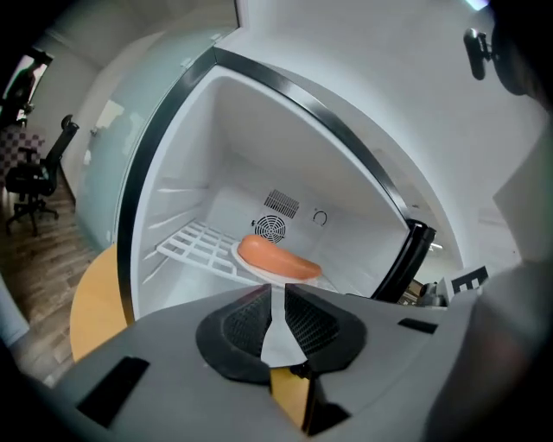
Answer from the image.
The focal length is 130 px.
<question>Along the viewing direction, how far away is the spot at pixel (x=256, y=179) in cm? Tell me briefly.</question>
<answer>Roughly 30.0 cm from the viewpoint.</answer>
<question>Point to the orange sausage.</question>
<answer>(x=276, y=258)</answer>
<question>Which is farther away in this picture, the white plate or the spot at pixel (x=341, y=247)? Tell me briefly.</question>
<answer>The spot at pixel (x=341, y=247), I'd say.</answer>
